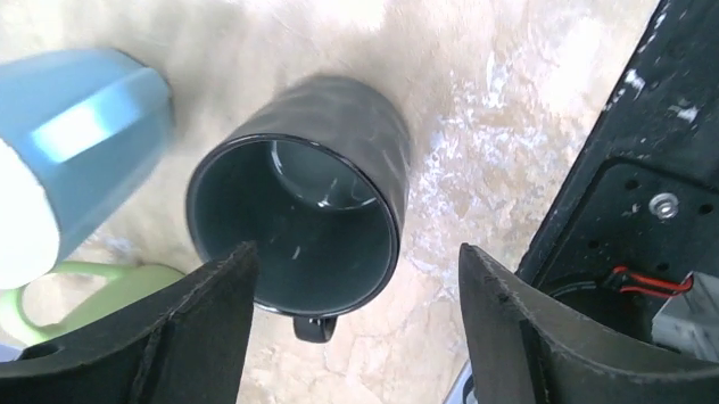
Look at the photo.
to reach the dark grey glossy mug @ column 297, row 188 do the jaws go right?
No
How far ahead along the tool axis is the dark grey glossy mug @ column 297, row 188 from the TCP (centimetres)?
10.0 cm
